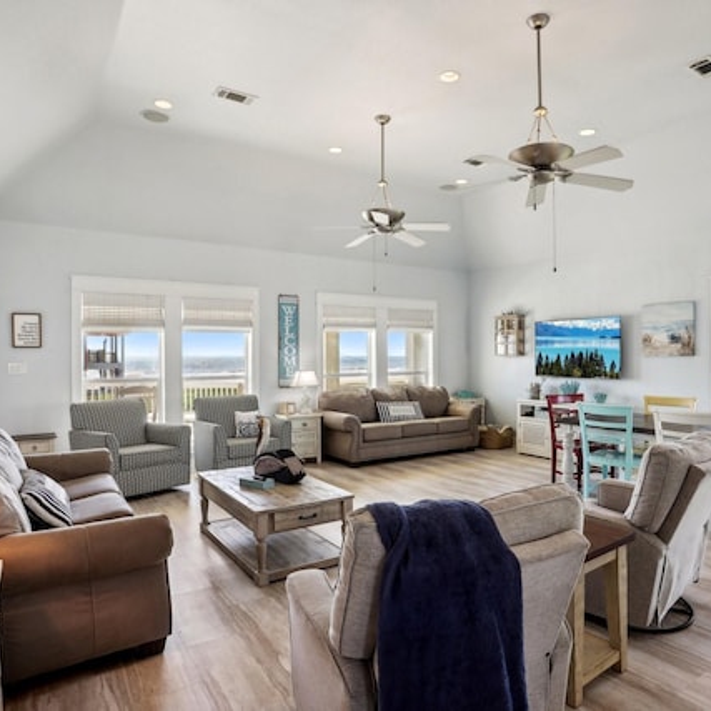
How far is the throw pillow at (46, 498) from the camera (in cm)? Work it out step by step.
Edge pixels: (38, 471), (38, 529)
True size ~ 28.6 cm
Size in the image = 529 - 471 = 58 px
Focal length ~ 570 px
Depth = focal length * true size / size in the image = 570 * 28.6 / 58 = 281.1 cm
